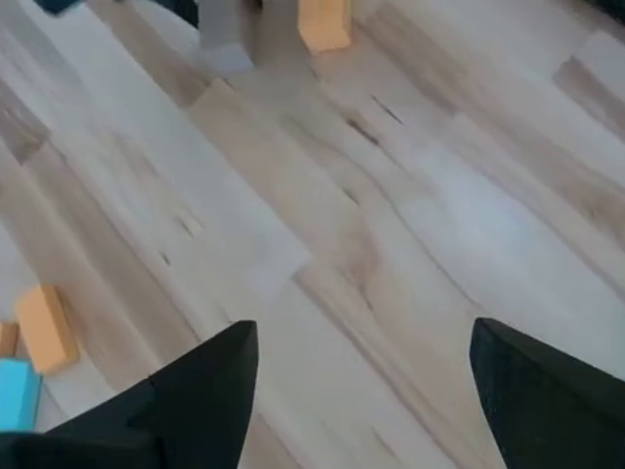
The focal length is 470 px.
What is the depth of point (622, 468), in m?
0.060
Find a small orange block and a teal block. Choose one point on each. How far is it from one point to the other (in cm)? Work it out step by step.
Small orange block: at (326, 22), depth: about 29.2 cm
Teal block: at (13, 408), depth: about 34.1 cm
Offset in the image plane: about 34.8 cm
Depth offset = 34.1 - 29.2 = 4.9 cm
Total distance = sqrt(offset in the image plane^2 + depth offset^2) = sqrt(34.8^2 + 4.9^2) = 35.1 cm
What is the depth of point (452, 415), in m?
0.272
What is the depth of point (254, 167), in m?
0.325
